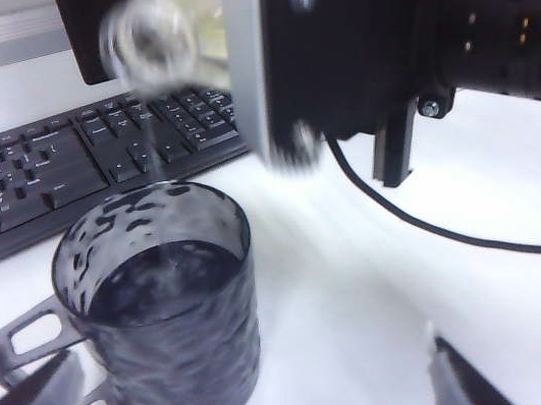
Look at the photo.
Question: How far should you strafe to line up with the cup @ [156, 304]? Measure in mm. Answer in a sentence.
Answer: The lateral move that lines the hand up with the cup @ [156, 304] is 63 mm left.

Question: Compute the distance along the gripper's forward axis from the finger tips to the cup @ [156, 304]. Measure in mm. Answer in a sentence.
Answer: The gripper's remaining advance to be level with the cup @ [156, 304] is 108 mm.

